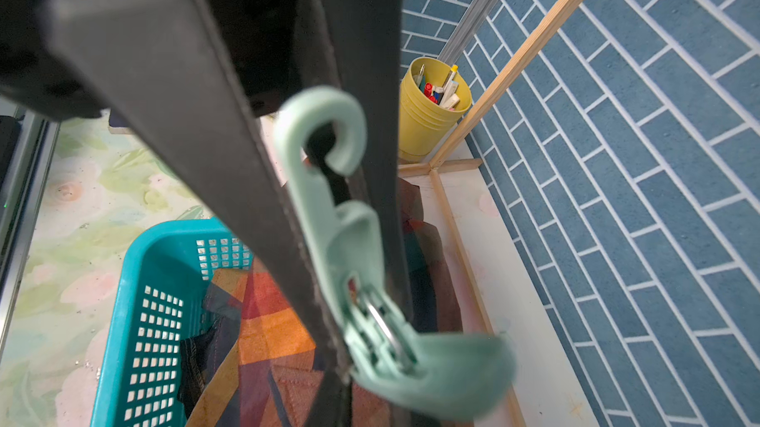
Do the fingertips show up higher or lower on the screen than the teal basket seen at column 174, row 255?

lower

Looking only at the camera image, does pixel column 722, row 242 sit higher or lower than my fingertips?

higher

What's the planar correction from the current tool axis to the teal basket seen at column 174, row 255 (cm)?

left by 19, then down by 9

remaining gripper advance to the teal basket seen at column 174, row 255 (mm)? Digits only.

154

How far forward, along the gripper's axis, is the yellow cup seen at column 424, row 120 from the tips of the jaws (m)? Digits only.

0.38

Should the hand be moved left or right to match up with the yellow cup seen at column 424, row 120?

right

